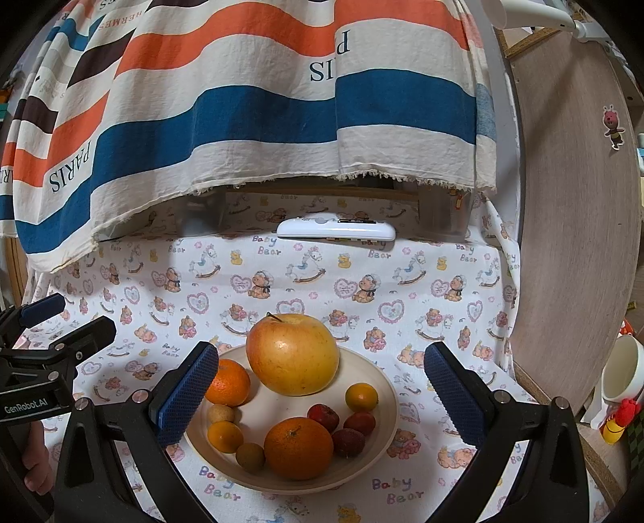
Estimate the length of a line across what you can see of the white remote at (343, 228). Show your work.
True size ≈ 13.9 cm
Opposite edges: (278, 226), (395, 230)
Size in the image = √((395 - 278)² + (230 - 226)²) = 117 px
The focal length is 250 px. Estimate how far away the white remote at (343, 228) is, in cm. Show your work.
Distance = focal length × true size / size in the image = 250 × 13.9 / 117 = 29.7 cm
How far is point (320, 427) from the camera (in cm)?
15.3
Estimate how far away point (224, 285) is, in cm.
30.7
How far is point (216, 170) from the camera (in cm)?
21.7
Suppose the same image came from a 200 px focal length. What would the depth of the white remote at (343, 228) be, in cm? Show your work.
Distance = focal length × true size / size in the image = 200 × 13.9 / 117 = 23.8 cm
